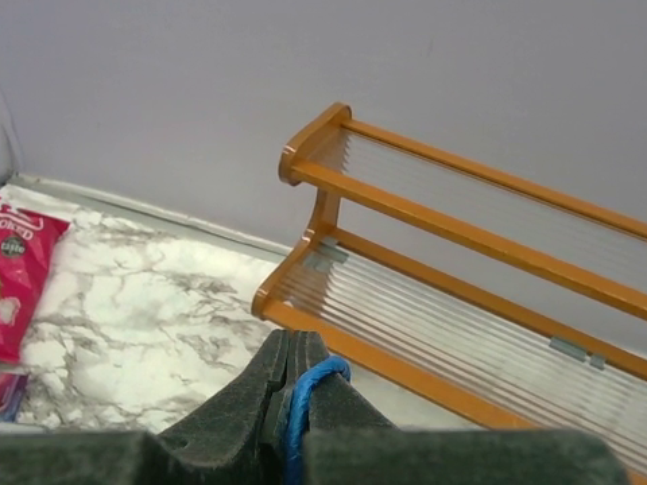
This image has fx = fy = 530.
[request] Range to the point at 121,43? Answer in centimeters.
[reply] 66.2 cm
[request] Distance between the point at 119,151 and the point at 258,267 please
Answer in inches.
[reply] 10.6 in
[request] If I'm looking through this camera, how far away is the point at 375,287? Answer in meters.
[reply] 0.535 m
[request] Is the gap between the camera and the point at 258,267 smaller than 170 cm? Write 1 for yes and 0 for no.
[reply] 1
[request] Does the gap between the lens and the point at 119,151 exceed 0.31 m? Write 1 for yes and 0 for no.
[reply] 1
